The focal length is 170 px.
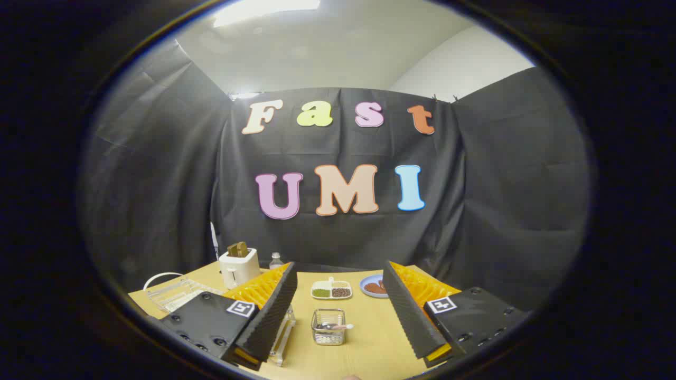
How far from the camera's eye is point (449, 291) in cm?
7.1

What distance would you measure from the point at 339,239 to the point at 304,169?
47.4cm

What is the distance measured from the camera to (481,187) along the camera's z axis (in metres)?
0.750

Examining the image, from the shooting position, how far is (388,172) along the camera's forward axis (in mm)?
920

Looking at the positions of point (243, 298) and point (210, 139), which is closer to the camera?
point (243, 298)

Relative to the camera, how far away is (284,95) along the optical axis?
0.971 meters

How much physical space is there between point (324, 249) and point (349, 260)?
0.512 ft

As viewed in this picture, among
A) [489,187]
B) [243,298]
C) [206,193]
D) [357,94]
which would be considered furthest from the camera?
[357,94]

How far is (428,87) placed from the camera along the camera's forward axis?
3.896ft

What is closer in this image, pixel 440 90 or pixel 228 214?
pixel 228 214

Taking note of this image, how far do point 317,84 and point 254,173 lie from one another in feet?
5.478

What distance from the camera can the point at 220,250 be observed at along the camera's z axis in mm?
841

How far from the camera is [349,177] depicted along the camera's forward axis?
3.008 feet

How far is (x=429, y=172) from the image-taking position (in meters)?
0.912

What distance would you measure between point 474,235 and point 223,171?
1.573 m

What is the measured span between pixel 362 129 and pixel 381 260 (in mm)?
861

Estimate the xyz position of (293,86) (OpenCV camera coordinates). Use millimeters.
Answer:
(-578, -1562, 1642)

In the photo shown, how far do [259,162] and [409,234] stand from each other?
96.2 centimetres

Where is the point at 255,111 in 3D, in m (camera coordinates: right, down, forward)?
(-0.594, -0.681, 0.951)

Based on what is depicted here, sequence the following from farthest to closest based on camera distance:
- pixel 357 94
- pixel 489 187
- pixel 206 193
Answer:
pixel 357 94, pixel 206 193, pixel 489 187

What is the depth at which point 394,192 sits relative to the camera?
904mm

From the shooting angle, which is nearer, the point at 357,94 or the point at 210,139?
the point at 210,139

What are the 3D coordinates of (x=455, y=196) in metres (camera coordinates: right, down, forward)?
(0.675, -0.003, 0.860)
